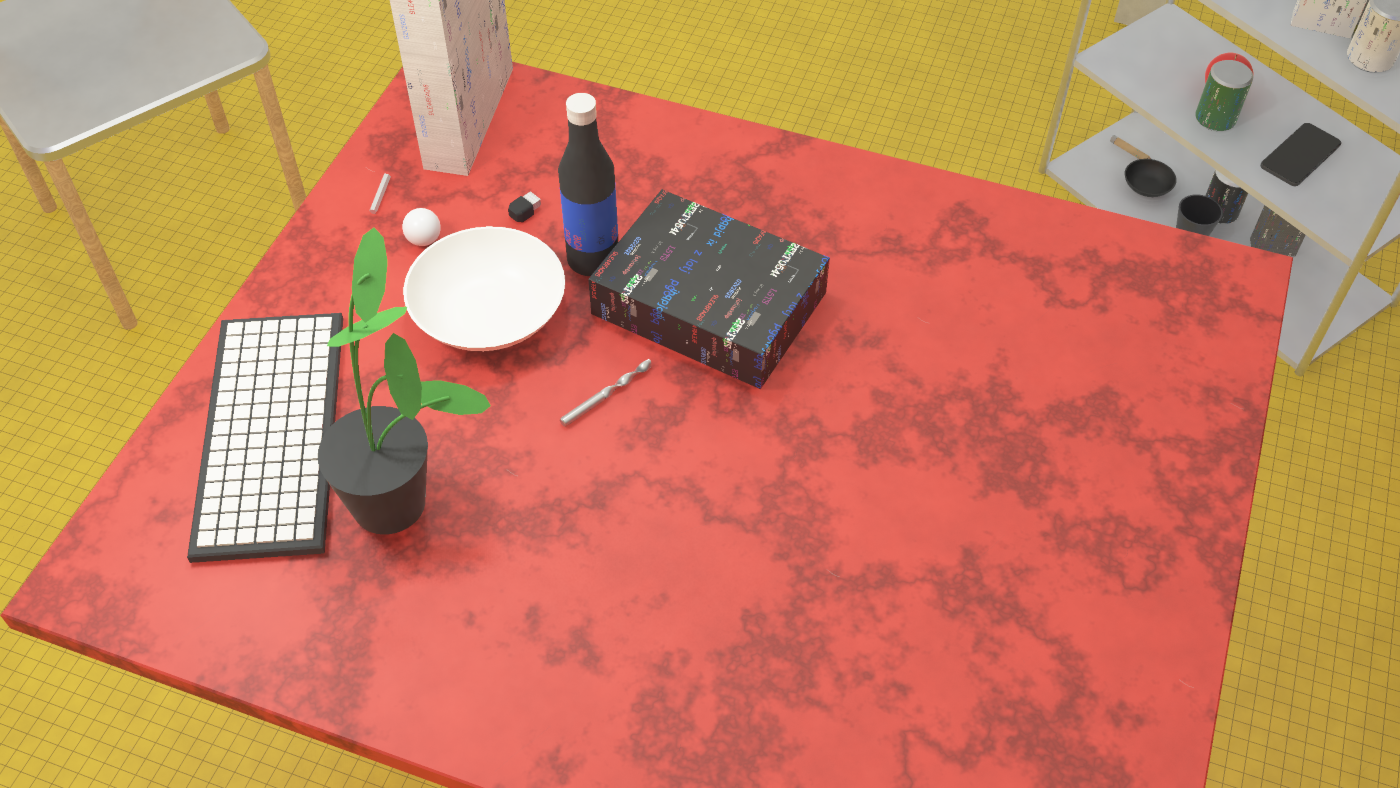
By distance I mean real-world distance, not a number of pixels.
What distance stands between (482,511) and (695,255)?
36.6 centimetres

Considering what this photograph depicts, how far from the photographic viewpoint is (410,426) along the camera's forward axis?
143.1 centimetres

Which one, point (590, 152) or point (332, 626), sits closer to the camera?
point (332, 626)

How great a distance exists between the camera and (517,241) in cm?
165.6

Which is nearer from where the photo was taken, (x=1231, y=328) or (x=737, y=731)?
(x=737, y=731)

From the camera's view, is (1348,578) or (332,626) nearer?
(332,626)

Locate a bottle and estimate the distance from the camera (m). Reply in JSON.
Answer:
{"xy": [587, 190], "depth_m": 1.566}

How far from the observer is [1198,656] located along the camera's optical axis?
1.39 metres

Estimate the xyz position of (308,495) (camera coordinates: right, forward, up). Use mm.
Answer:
(-389, 1475, -101)

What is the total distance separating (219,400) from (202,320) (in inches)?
52.67

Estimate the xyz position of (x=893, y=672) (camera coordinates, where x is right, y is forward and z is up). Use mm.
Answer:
(180, 1379, -259)

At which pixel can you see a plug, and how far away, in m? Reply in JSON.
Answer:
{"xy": [523, 207], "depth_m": 1.712}

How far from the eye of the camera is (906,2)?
3.38 m

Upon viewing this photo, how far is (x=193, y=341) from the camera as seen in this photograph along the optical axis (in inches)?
109.07

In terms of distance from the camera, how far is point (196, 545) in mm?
1443

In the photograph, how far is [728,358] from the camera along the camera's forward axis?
1566 mm

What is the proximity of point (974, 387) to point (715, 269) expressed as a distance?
304 mm

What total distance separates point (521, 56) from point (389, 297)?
172.7cm

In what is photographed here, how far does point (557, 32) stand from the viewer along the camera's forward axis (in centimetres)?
331.0
